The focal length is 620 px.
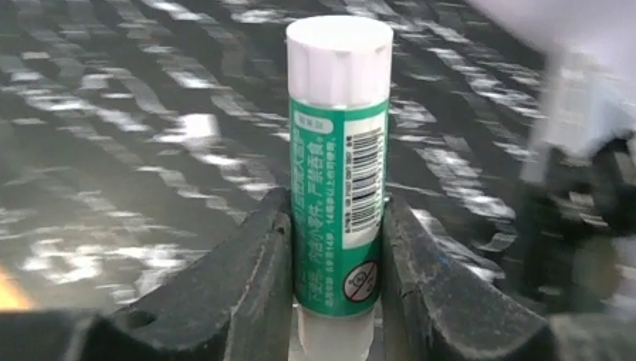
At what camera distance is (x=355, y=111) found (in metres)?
0.11

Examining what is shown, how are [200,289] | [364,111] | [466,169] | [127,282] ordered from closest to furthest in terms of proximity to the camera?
1. [200,289]
2. [364,111]
3. [127,282]
4. [466,169]

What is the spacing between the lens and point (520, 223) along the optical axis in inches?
24.75

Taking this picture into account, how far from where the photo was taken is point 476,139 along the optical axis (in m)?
0.65

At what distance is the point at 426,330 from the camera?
73mm

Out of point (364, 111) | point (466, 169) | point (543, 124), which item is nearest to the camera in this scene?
point (364, 111)

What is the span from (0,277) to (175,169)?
143 mm

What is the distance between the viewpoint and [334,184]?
0.12 meters

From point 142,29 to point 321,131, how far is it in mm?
467

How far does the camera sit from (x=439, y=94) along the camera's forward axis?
661mm

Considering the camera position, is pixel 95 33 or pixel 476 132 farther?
pixel 476 132

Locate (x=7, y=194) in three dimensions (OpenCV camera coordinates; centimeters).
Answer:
(-21.3, 0.9, 43.2)

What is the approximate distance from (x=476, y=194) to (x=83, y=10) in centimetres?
40.6

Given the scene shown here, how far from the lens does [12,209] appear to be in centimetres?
42.9

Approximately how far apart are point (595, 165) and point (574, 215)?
0.204ft

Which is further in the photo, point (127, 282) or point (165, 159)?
point (165, 159)

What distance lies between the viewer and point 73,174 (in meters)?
0.46

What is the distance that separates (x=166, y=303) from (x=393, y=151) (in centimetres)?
52.4

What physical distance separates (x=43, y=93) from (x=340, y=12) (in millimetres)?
315

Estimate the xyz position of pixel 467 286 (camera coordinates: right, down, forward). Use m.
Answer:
(0.022, 0.015, 0.089)

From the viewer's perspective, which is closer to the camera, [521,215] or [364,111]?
[364,111]

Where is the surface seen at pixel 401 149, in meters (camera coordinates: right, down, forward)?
(0.083, -0.031, 0.603)

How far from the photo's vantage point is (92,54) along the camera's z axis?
0.51 meters
